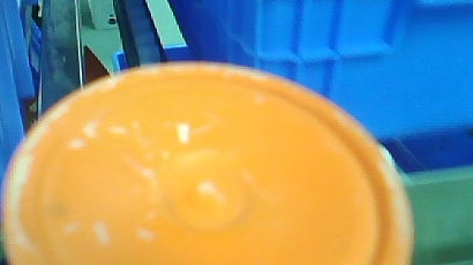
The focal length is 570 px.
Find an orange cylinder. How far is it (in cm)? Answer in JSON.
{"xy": [203, 213], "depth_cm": 7.9}
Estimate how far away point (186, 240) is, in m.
0.08
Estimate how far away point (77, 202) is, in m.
0.08
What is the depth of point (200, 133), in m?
0.09
